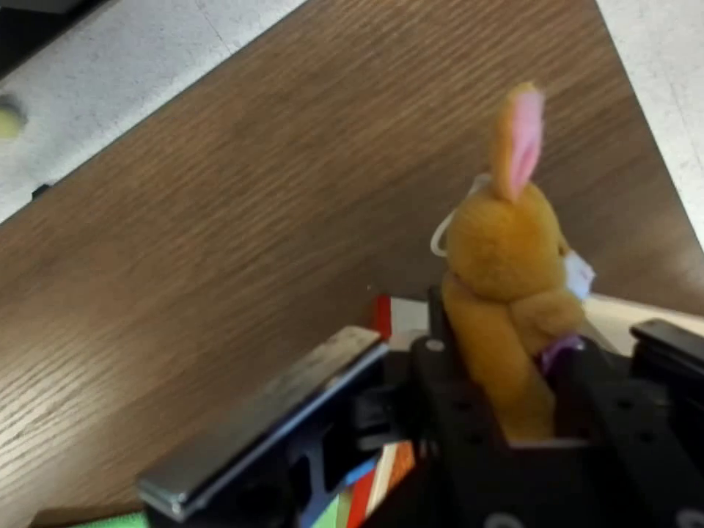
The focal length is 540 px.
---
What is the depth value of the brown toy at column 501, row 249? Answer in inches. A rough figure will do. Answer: Around 5 inches.
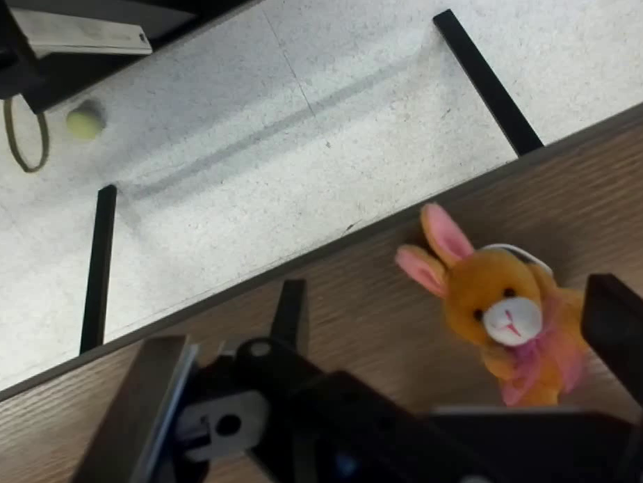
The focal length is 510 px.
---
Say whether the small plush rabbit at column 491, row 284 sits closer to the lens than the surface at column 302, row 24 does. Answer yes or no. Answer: Yes.
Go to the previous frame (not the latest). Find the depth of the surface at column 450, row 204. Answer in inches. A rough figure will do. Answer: Around 10 inches.
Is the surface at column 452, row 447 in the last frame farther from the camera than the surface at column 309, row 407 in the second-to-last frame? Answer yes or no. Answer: No.
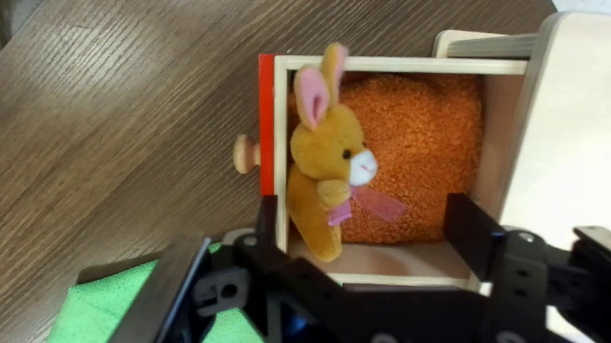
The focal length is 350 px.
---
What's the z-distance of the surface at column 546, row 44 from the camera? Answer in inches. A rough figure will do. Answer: Around 6 inches.
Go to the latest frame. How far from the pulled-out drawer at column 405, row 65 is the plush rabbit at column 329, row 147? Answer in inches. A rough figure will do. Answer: Around 2 inches.
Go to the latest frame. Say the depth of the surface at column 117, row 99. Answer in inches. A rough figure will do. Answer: Around 9 inches.
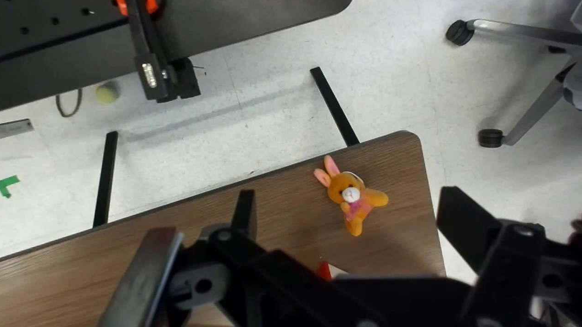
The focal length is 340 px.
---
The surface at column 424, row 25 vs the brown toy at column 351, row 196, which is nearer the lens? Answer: The brown toy at column 351, row 196.
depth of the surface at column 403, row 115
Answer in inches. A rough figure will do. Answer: Around 47 inches.
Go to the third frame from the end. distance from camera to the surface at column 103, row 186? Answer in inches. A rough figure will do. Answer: Around 39 inches.
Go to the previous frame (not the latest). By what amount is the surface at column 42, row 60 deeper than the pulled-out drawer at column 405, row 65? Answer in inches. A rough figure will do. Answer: Around 3 inches.
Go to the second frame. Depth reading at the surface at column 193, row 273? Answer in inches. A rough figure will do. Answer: Around 41 inches.
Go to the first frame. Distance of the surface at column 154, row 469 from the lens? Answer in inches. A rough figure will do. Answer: Around 4 inches.
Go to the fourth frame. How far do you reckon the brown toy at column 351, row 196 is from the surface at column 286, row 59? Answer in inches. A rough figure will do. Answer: Around 32 inches.
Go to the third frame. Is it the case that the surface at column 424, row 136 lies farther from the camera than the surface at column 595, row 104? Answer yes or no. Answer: Yes.
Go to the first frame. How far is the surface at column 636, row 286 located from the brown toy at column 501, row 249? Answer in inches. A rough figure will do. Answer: Around 7 inches.
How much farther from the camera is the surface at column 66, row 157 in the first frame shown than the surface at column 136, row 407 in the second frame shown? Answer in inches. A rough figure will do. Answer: 34 inches.
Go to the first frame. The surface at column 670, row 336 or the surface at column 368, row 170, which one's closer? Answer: The surface at column 670, row 336.
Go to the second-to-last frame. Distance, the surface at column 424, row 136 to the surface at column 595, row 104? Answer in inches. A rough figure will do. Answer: Around 3 inches.
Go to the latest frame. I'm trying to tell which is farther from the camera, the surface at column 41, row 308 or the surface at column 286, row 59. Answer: The surface at column 286, row 59.
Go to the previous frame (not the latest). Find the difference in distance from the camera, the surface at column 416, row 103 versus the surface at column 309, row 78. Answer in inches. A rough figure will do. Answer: Around 2 inches.
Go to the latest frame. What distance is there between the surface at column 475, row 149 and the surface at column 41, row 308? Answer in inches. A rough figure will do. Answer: Around 52 inches.
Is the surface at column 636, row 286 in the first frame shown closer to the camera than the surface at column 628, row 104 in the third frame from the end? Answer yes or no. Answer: Yes.
